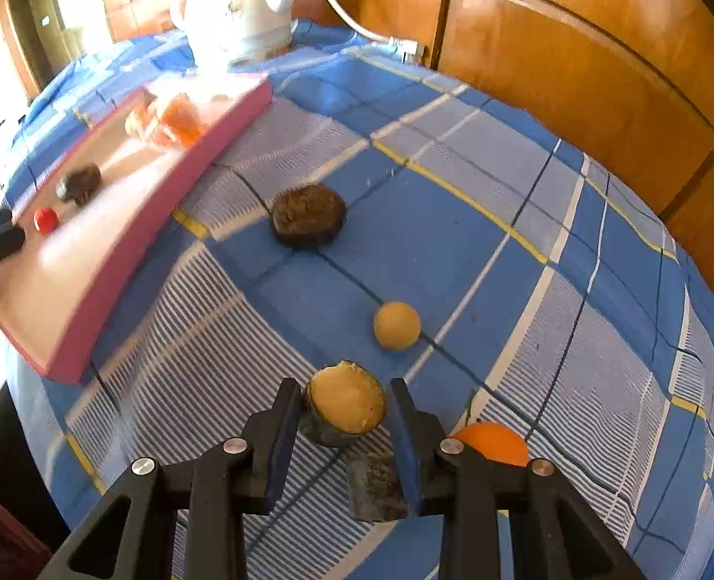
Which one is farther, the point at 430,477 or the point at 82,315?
the point at 82,315

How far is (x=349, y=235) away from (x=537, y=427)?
162mm

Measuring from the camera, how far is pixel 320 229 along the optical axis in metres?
0.171

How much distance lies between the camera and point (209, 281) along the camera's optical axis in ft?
0.503

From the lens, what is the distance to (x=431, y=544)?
11.1 cm

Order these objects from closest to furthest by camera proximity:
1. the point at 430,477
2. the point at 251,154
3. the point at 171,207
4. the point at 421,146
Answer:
the point at 430,477 < the point at 171,207 < the point at 251,154 < the point at 421,146

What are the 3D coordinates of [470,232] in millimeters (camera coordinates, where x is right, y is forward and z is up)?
(78, 202, 40)

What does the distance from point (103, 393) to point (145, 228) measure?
0.105 meters

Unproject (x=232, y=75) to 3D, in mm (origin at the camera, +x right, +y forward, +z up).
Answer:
(-120, 238, 216)

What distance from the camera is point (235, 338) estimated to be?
150 millimetres

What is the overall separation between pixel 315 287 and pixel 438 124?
8.22 inches

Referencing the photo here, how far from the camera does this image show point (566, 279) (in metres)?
0.191

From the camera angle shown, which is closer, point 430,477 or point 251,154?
point 430,477

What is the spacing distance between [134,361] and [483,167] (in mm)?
291

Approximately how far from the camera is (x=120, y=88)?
0.313 meters

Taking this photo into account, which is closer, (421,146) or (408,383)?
(408,383)

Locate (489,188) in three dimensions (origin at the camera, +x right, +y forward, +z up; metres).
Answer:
(0.107, 0.226, 0.082)

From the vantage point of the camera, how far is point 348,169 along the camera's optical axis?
0.725 feet

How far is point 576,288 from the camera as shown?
7.43 inches

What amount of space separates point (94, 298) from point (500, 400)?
235mm

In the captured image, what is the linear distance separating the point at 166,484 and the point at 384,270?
0.504 feet

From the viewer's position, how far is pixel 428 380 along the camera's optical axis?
0.154 metres

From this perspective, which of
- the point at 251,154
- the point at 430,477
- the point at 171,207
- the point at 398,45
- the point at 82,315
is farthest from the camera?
the point at 398,45
